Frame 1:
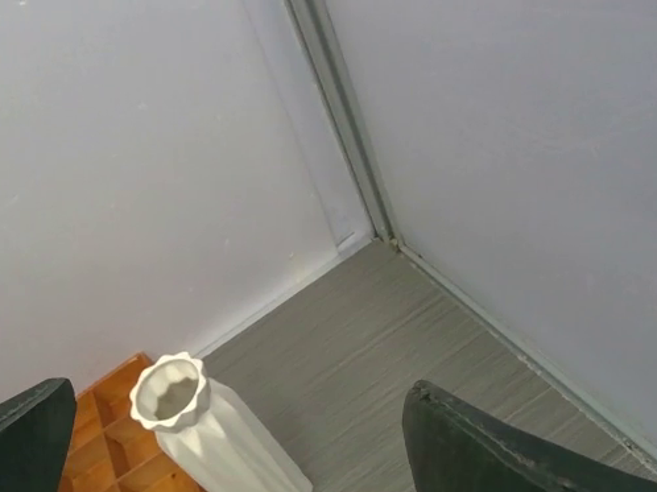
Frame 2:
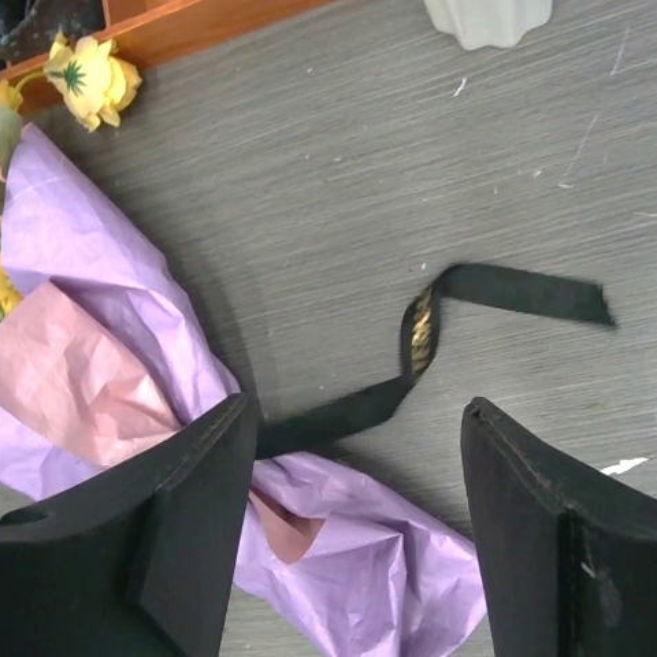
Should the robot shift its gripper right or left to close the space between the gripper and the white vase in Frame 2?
Right.

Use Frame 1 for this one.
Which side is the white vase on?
Left.

